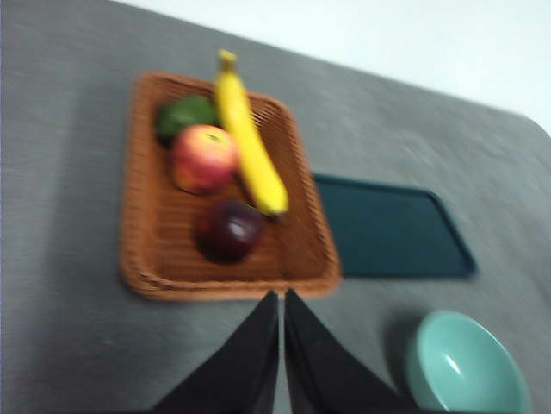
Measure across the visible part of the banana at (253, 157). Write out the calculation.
Actual size ≈ 18.1 cm
Opposite edges: (219, 66), (275, 215)
Apparent size = sqrt((275 - 219)^2 + (215 - 66)^2) = 159 px
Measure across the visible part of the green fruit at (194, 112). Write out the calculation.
Actual size ≈ 7.3 cm
Opposite edges: (156, 127), (215, 105)
Apparent size = sqrt((215 - 156)^2 + (127 - 105)^2) = 63 px
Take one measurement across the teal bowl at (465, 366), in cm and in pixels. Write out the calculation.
Actual size ≈ 11.5 cm
Opposite edges: (405, 358), (517, 365)
Apparent size = sqrt((517 - 405)^2 + (365 - 358)^2) = 112 px
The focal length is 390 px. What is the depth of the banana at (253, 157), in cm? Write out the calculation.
Distance = focal length * actual size / apparent size = 390 * 18.1 / 159 = 44.4 cm
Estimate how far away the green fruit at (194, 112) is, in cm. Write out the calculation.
Distance = focal length * actual size / apparent size = 390 * 7.3 / 63 = 45.2 cm
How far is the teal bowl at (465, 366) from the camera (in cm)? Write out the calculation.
Distance = focal length * actual size / apparent size = 390 * 11.5 / 112 = 40.0 cm
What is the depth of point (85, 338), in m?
0.310
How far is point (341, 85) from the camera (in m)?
0.773
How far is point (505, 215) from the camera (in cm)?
69.9
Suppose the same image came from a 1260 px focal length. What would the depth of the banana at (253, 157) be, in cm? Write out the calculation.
Distance = focal length * actual size / apparent size = 1260 * 18.1 / 159 = 143.4 cm
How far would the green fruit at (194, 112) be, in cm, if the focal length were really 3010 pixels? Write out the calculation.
Distance = focal length * actual size / apparent size = 3010 * 7.3 / 63 = 348.8 cm
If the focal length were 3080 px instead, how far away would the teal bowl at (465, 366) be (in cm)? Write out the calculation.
Distance = focal length * actual size / apparent size = 3080 * 11.5 / 112 = 316.2 cm
